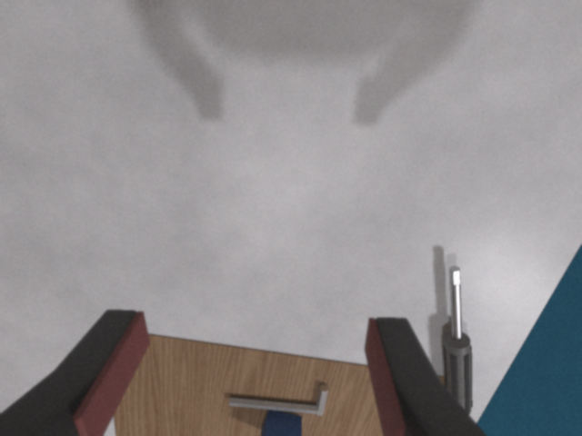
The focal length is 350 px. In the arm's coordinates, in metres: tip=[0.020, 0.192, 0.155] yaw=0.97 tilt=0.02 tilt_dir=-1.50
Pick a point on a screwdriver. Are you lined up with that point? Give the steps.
Screwdriver: at (457, 349)
Where the gripper would land: (280, 188)
Offset right in the picture ≈ 0.117 m
Offset up in the picture ≈ -0.099 m
Picture right, in the arm's axes = (cos(yaw), sin(yaw)) = (cos(0.97), sin(0.97)) = (0.565, 0.825)
Picture up, in the arm's axes = (-sin(yaw), cos(yaw)) = (-0.825, 0.565)
Move = offset right × picture right + offset up × picture up = 0.117 × (0.565, 0.825) + (-0.099) × (-0.825, 0.565) = (0.148, 0.041) m
New position = tip + move = (0.020, 0.192) + (0.148, 0.041) = (0.168, 0.233) m
Distance to move = √(0.148² + 0.041²) = 0.154 m
Lined up (within 0.02 m)? 0.154 ≥ 0.02, so no
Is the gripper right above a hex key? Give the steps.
Hex key: at (284, 404)
Where the gripper would land: (280, 188)
Offset right in the picture ≈ 0.005 m
Offset up in the picture ≈ -0.179 m
Picture right, in the arm's axes = (cos(yaw), sin(yaw)) = (cos(0.97), sin(0.97)) = (0.565, 0.825)
Picture up, in the arm's axes = (-sin(yaw), cos(yaw)) = (-0.825, 0.565)
Move = offset right × picture right + offset up × picture up = 0.005 × (0.565, 0.825) + (-0.179) × (-0.825, 0.565) = (0.150, -0.097) m
New position = tip + move = (0.020, 0.192) + (0.150, -0.097) = (0.170, 0.095) m
Distance to move = √(0.150² + (-0.097)²) = 0.179 m
Lined up (within 0.02 m)? 0.179 ≥ 0.02, so no
